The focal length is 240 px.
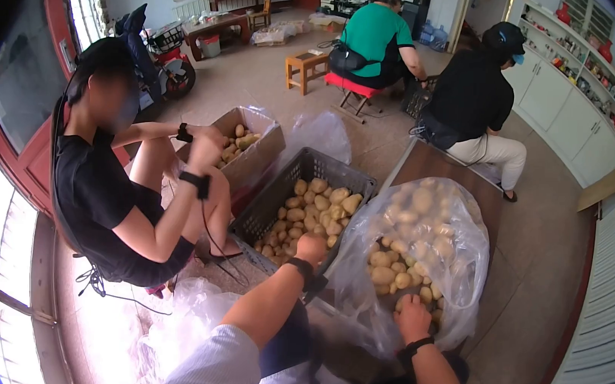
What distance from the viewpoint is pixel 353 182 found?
976 mm

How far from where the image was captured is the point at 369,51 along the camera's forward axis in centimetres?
116.7

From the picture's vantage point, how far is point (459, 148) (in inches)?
39.95

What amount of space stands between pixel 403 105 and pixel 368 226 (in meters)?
1.389

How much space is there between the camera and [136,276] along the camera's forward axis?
0.568m

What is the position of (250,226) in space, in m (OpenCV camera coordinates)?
(-0.217, 0.129, 0.869)

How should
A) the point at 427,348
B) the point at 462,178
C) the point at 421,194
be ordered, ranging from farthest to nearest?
the point at 462,178 → the point at 421,194 → the point at 427,348

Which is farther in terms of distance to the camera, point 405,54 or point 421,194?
point 405,54

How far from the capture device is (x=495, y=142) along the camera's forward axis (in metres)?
0.939

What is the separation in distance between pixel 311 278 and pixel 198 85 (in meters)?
2.479

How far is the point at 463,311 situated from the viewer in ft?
1.676

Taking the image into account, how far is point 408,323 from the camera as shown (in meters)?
0.478

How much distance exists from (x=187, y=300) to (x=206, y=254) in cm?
27.5

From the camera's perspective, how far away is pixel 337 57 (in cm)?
125.3

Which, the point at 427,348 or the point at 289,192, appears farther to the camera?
the point at 289,192

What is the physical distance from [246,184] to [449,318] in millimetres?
888

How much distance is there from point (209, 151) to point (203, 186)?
94 mm

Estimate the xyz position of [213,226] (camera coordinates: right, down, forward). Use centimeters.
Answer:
(-31.0, 10.9, 72.4)

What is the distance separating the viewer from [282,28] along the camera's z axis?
260.7 cm

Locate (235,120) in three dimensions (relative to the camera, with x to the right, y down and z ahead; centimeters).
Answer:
(-36.0, -36.1, 109.8)

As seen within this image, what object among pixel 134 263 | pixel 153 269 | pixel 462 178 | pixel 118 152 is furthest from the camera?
pixel 118 152

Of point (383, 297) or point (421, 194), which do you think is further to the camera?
point (421, 194)

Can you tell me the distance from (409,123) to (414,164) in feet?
2.693
